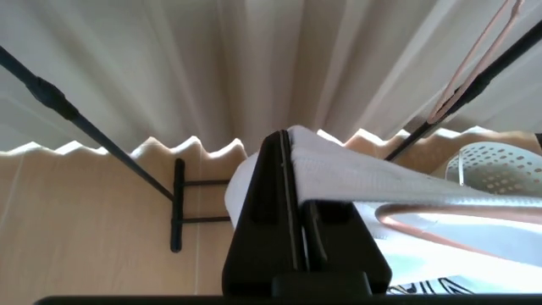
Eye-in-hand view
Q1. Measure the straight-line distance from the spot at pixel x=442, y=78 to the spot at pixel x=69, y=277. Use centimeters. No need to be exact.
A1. 152 centimetres

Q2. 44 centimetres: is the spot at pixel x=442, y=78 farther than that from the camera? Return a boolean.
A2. True

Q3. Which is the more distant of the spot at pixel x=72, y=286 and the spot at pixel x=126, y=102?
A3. The spot at pixel x=72, y=286

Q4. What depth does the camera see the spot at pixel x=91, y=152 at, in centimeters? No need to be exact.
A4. 132 centimetres

